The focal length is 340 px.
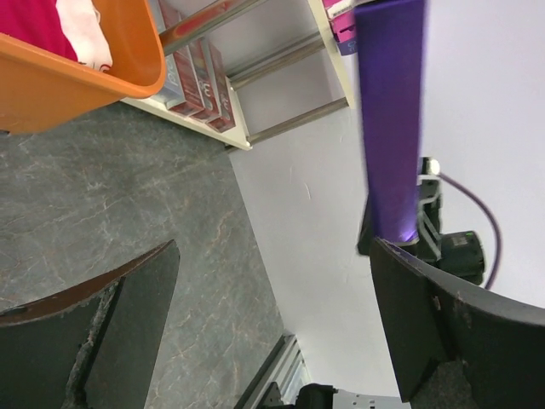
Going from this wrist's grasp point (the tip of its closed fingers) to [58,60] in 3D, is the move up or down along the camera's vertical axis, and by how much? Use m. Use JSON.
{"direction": "up", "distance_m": 0.119}

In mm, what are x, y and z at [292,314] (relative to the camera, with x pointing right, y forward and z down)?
(41, 905, 296)

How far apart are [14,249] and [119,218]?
14.7 cm

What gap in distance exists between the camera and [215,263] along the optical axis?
0.658m

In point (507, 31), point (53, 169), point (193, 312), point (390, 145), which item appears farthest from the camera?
point (507, 31)

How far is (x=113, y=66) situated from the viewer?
14.78 inches

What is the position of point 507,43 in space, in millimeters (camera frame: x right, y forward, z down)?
(512, 735, -363)

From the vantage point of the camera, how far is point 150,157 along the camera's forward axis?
1.875ft

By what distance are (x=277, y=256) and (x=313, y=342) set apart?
0.824 ft

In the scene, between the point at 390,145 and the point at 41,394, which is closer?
the point at 41,394

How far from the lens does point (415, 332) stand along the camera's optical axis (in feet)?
0.328

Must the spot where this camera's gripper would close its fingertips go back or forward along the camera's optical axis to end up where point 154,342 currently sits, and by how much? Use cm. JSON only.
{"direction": "back", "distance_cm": 3.0}

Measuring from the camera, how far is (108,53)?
1.175 ft

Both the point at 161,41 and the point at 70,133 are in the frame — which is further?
the point at 70,133

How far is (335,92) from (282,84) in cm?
14.3

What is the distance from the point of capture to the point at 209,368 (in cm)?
54.3

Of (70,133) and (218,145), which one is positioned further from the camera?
(218,145)

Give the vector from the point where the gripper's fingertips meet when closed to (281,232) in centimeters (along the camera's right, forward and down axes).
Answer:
(1.3, 74.4, 5.2)

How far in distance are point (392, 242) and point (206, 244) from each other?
1.424 feet

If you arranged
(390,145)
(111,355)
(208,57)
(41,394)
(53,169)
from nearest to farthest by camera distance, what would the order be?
(41,394) < (111,355) < (390,145) < (53,169) < (208,57)

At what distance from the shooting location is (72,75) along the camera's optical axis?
0.804 ft

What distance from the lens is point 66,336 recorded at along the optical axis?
70 millimetres

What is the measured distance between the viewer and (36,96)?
10.78 inches

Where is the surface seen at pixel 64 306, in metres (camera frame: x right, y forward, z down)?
(-0.050, 0.077, 0.024)

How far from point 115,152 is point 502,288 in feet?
2.844

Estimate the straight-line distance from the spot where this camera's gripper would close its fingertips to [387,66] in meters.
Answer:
0.130

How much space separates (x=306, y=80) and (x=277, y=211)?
0.349 m
